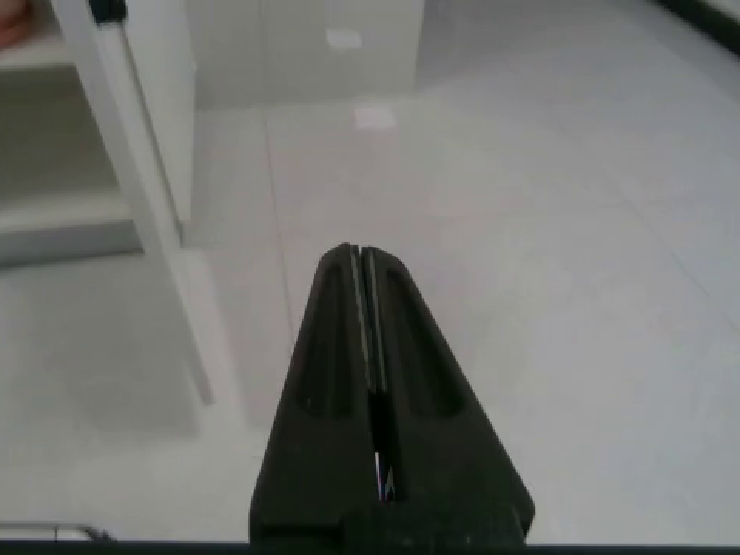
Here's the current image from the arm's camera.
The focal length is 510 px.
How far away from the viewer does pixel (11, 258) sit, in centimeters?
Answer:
87
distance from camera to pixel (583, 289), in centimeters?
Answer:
93
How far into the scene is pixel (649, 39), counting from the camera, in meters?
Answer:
1.54
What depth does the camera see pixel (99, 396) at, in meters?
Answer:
0.73
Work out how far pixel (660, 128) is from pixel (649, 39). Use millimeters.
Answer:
463
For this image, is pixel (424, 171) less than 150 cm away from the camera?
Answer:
Yep
